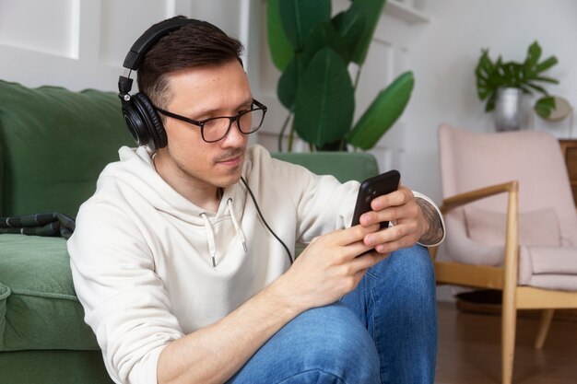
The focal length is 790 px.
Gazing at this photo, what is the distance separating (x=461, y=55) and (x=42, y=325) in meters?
3.44

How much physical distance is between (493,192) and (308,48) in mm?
797

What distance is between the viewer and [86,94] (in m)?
1.96

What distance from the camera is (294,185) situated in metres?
1.38

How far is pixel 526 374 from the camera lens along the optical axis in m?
2.60

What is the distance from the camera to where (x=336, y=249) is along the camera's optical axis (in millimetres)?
991

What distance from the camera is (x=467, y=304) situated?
398 cm

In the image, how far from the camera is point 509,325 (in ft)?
7.99

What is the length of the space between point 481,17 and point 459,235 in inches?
69.4

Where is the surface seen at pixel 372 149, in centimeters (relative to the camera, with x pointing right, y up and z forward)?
(43, 21, 400)

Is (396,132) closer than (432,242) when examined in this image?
No

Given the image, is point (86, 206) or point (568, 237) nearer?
point (86, 206)

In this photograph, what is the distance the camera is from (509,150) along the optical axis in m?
3.27

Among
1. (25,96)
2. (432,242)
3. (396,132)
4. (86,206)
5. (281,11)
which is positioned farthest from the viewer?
(396,132)

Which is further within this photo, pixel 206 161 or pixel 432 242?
pixel 432 242

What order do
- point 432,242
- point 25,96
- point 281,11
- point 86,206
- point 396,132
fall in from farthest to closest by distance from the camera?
point 396,132 > point 281,11 > point 25,96 > point 432,242 > point 86,206

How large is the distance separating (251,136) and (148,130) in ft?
6.36

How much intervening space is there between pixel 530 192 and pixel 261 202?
7.08ft

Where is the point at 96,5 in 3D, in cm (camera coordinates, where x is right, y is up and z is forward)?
(-56, 54, 229)

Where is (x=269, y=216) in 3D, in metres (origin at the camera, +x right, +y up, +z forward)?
(-0.03, -0.04, 1.30)

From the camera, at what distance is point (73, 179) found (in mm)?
1741

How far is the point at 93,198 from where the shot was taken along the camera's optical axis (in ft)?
3.69

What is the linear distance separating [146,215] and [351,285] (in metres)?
0.32
